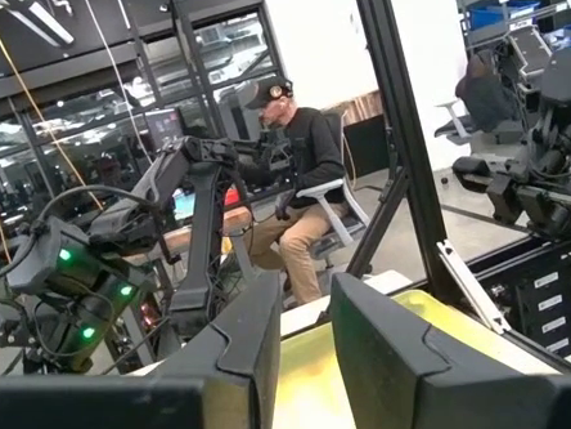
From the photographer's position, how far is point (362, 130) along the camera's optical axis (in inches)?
166.33

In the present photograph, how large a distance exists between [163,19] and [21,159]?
77.35 inches

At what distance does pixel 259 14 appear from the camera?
4343 mm

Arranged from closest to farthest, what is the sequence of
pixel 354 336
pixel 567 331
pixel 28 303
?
1. pixel 354 336
2. pixel 28 303
3. pixel 567 331

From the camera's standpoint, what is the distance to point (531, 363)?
501mm

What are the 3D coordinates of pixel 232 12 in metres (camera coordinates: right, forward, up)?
(-0.554, 4.305, 2.092)

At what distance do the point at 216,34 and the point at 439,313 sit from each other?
4365 mm

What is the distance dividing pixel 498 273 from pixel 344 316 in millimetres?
686

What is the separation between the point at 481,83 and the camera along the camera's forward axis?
3540 millimetres

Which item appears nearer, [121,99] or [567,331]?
[567,331]

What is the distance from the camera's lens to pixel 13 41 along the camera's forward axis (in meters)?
3.856

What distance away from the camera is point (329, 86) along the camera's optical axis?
445.0 cm

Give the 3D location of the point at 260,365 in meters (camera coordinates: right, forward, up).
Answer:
(-0.004, 0.061, -0.022)

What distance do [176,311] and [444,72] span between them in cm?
388.9

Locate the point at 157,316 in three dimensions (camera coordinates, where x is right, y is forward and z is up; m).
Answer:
(-0.718, 2.305, -0.570)

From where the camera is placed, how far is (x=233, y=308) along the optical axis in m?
0.081

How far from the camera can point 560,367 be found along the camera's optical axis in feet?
1.591

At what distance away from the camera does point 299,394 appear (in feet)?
1.879

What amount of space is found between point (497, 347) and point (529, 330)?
26.7 centimetres

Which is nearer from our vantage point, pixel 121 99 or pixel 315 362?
pixel 315 362

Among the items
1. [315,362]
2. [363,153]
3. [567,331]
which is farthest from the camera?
[363,153]

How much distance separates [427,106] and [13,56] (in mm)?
3941
